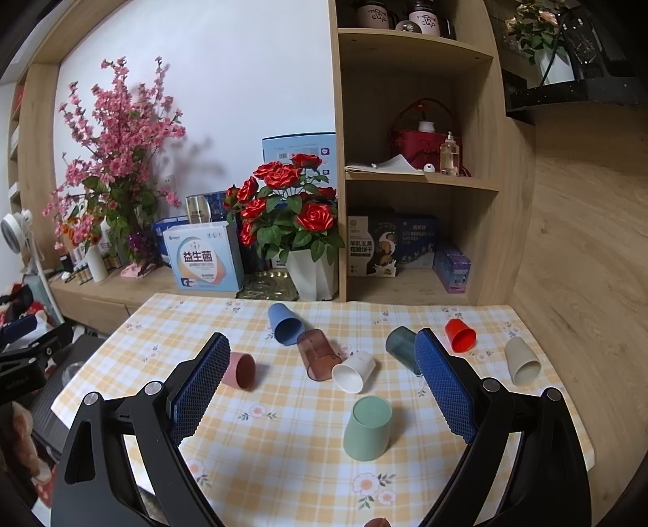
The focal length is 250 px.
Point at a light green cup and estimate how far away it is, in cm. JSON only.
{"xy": [367, 429], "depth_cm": 26.3}
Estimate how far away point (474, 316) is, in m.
0.600
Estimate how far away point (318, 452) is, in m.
0.318
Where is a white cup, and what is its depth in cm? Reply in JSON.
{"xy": [352, 374], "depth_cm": 44.2}
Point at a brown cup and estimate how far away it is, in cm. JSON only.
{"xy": [318, 355], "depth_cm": 43.6}
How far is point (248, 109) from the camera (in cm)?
81.7
